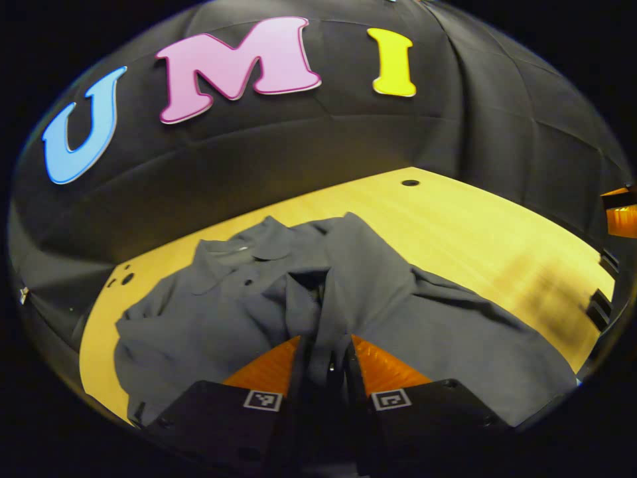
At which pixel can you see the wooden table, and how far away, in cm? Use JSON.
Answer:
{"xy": [483, 225], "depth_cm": 30.1}

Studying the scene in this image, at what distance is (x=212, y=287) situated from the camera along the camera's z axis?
0.313 metres

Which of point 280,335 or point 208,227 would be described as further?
point 208,227

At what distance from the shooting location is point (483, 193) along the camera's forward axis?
403 millimetres

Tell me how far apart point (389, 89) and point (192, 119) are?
0.501m

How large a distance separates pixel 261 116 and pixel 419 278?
0.470 metres

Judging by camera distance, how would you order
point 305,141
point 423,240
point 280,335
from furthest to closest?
point 305,141 → point 423,240 → point 280,335

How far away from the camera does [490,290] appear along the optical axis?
192mm

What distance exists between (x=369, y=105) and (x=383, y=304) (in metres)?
0.538

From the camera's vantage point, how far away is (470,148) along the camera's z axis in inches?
19.65

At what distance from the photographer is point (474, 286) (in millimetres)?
206

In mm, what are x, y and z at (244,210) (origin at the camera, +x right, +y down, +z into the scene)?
(-206, -90, 561)

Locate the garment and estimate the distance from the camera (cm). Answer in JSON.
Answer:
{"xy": [443, 331], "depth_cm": 16.2}

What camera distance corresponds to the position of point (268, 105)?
0.376m

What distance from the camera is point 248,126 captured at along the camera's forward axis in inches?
15.68

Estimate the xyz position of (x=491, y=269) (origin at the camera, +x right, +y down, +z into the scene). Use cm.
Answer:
(23.6, 4.6, 21.7)

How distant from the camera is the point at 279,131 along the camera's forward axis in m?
0.433

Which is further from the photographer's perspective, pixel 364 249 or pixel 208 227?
pixel 208 227

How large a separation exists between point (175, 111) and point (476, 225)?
0.657 meters
